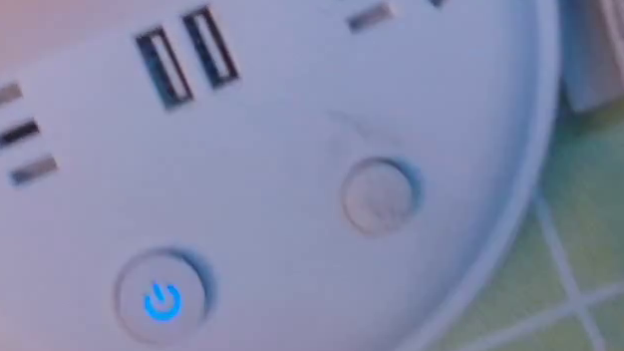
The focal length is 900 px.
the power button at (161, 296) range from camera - 6 in
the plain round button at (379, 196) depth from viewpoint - 6 in
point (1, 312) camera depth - 6 in
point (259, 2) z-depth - 6 in
